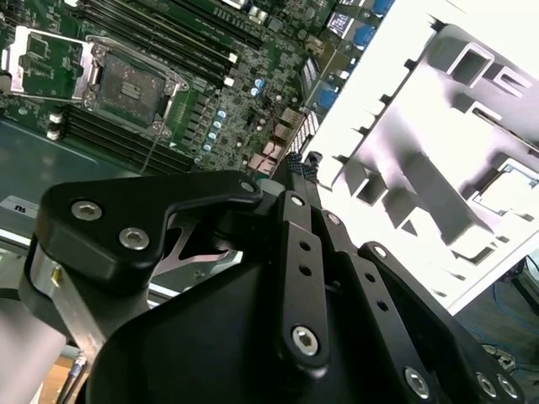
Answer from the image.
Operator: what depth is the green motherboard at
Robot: That's 33.1 cm.
